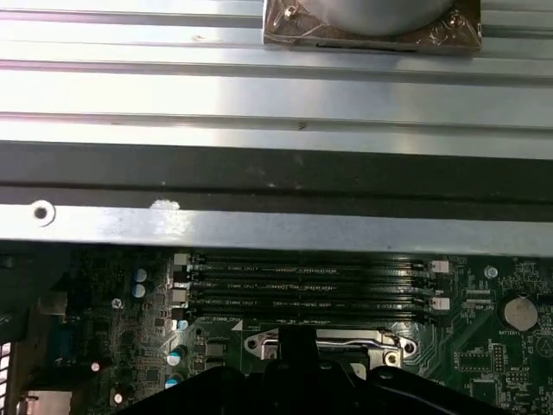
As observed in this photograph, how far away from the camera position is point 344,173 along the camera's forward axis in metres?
0.063

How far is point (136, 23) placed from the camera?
0.830 feet

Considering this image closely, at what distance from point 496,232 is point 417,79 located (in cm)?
22.4

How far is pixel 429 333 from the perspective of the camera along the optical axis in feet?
0.676

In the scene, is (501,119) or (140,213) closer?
(140,213)

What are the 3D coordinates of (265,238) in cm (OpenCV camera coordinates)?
(-0.2, 0.5, 6.3)

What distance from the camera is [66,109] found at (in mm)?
243

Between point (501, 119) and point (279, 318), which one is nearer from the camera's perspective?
point (279, 318)

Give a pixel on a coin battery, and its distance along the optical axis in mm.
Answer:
(518, 311), 202 mm

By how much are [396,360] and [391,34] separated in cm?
21.8

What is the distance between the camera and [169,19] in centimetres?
25.4

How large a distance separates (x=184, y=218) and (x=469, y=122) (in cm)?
25.2

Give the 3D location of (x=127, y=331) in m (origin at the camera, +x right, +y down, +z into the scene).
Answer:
(-0.088, 0.072, 0.203)

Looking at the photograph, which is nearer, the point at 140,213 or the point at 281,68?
the point at 140,213

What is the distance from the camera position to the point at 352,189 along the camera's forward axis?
63 mm

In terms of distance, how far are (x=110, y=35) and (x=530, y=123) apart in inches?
12.38

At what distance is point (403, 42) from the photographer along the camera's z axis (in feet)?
0.801

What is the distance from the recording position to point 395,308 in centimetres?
20.6
